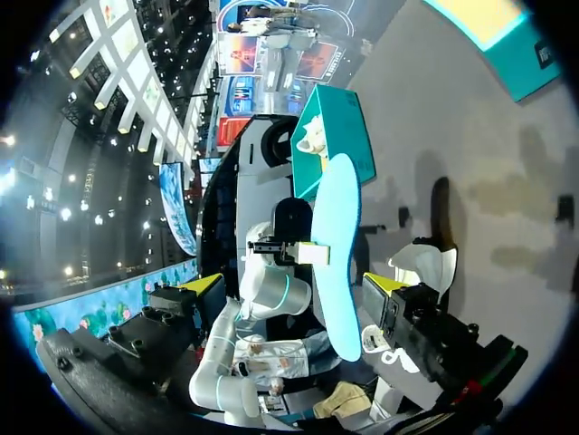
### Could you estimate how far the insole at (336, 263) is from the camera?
I'd estimate 191 mm.

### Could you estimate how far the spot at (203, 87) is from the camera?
I'd estimate 5878 mm.

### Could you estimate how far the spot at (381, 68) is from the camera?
I'd estimate 376 mm.

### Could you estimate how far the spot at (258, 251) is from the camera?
I'd estimate 271 mm.

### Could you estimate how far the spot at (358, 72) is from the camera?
I'd estimate 481 mm.

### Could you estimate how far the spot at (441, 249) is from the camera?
I'd estimate 275 mm.

